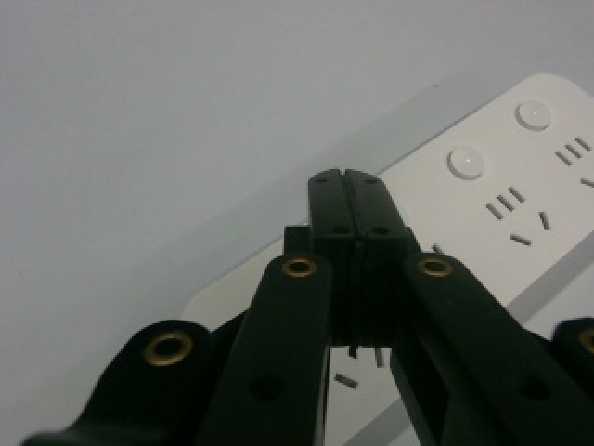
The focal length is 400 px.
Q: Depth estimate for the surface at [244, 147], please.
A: 20.8 centimeters
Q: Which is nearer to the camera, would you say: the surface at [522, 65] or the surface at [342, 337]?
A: the surface at [342, 337]
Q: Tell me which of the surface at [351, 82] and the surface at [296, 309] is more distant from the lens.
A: the surface at [351, 82]
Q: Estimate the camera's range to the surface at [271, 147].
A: 20.8 centimeters
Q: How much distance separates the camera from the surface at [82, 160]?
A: 20.7 centimeters
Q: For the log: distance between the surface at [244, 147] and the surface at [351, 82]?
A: 7.3 centimeters
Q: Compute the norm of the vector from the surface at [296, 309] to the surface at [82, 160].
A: 18.4 centimeters
